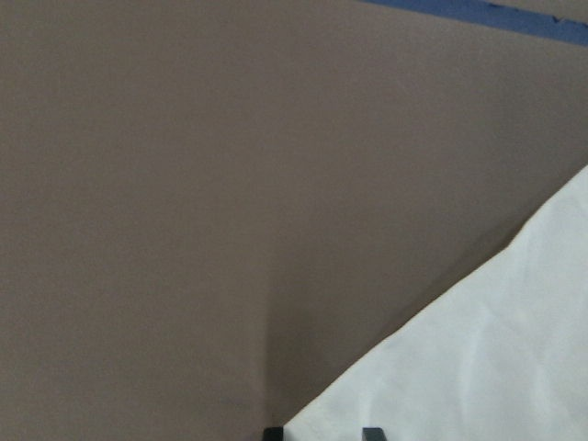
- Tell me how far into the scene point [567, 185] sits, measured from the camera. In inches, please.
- 6.9 inches
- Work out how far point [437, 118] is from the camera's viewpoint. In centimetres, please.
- 16.9 centimetres
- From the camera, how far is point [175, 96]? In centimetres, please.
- 15.1 centimetres
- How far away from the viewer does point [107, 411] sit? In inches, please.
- 5.8 inches
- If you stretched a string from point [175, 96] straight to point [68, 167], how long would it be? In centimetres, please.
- 4.4 centimetres
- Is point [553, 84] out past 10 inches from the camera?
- No
